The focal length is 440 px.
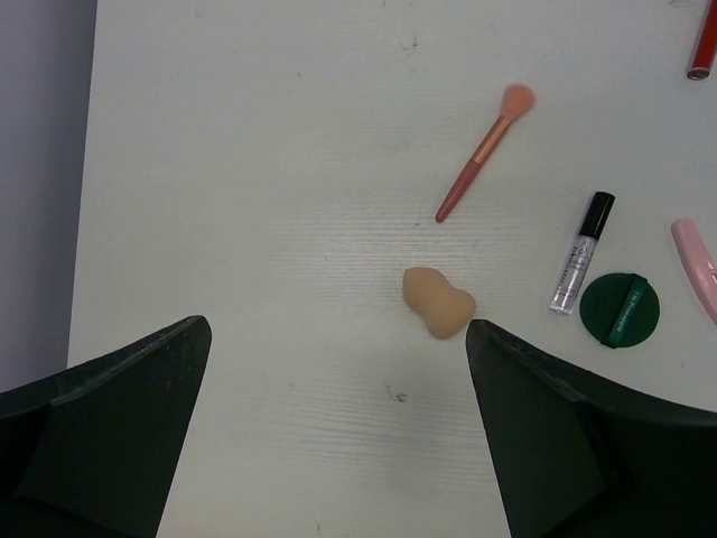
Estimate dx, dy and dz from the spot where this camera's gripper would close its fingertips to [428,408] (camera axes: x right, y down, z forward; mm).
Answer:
(60, 80, 171)

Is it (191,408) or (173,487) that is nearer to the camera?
(191,408)

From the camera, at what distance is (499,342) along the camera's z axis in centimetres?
11.9

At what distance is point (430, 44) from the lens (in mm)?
342

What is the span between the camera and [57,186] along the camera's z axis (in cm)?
38.9

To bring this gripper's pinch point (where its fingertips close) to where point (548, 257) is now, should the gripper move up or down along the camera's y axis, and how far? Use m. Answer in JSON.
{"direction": "up", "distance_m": 0.031}

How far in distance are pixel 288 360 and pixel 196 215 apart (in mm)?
142

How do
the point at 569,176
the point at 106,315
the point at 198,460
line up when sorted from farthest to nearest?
the point at 106,315 > the point at 198,460 > the point at 569,176

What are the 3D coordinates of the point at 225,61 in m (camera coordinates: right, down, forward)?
(-0.109, -0.183, 0.370)

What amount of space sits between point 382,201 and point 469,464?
0.204 meters

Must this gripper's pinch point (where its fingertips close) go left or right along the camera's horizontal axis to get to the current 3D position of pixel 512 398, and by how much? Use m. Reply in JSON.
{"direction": "right", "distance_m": 0.045}

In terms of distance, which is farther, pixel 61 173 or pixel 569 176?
pixel 61 173

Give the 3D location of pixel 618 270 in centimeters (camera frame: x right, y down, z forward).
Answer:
(18.8, -0.4, 30.7)

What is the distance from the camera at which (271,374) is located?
342 mm

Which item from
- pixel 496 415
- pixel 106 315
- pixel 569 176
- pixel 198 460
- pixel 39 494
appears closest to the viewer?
pixel 39 494

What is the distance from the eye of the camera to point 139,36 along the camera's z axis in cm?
38.5

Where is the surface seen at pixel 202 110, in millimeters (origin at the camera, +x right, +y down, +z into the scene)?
(-129, -141, 369)

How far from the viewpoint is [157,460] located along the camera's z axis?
0.365 feet

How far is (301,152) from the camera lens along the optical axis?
0.352 metres

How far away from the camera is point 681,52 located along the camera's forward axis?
0.312 m

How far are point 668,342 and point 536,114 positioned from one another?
0.187 m

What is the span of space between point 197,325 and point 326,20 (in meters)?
0.315

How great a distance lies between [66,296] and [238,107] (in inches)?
9.01

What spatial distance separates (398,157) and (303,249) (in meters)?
0.103

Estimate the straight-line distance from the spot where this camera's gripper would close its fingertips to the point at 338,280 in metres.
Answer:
0.190

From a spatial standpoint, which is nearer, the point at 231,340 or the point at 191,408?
the point at 191,408

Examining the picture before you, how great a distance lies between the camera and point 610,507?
69 millimetres
